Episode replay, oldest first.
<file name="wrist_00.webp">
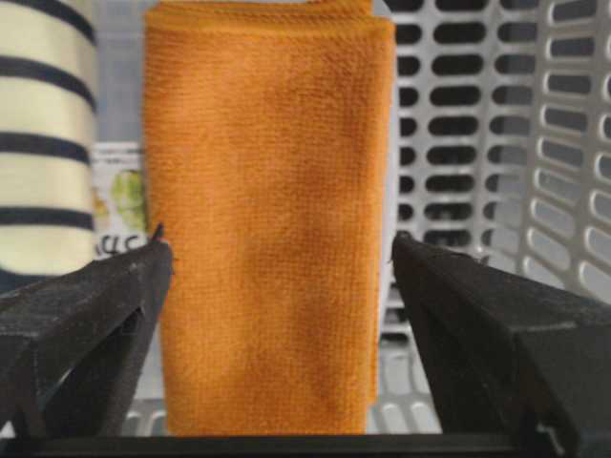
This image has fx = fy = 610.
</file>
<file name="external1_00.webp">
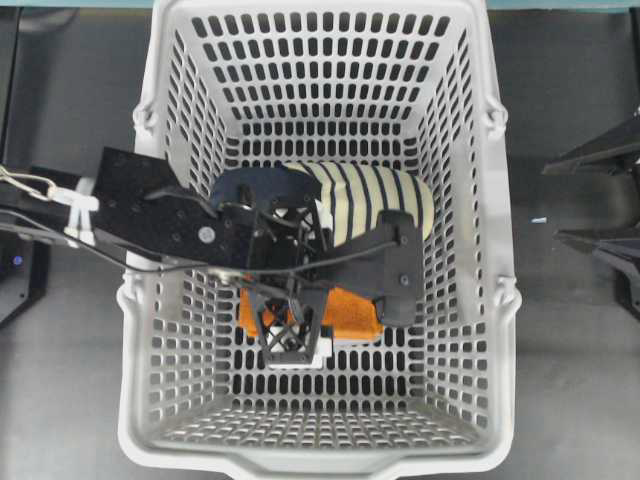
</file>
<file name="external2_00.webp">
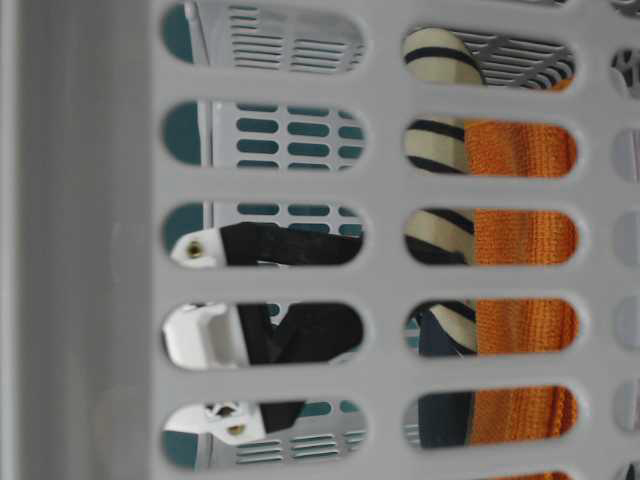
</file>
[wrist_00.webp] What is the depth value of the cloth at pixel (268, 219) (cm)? 18.0
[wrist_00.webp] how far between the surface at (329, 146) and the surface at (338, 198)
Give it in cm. 1.5
